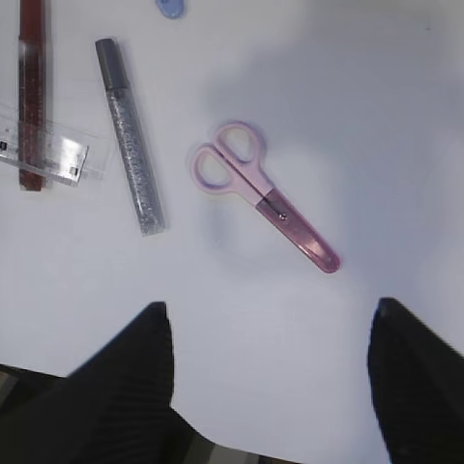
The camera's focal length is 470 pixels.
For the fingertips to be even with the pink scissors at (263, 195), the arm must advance 193 mm.
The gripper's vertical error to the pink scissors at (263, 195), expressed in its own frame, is 46 mm down.
